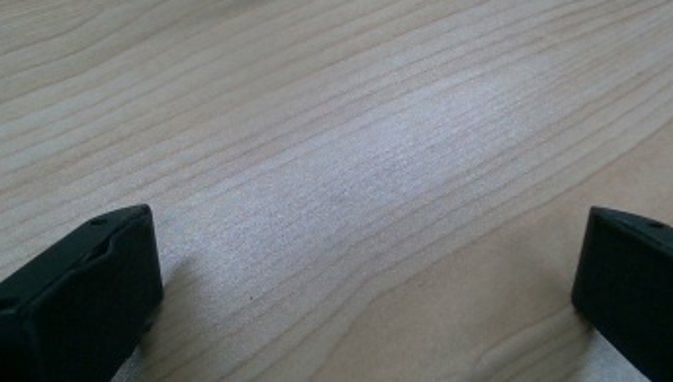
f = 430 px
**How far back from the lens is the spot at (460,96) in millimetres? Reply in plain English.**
Roughly 123 mm.

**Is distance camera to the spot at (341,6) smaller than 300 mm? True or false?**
True

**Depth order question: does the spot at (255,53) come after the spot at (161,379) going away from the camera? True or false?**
True

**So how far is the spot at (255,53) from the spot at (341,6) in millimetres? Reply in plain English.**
They're about 33 mm apart.

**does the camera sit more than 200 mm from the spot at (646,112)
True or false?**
False

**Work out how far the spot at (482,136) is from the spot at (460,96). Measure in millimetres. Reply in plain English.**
Around 14 mm, point to point.

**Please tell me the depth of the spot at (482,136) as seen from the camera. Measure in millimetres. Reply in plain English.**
117 mm, roughly.

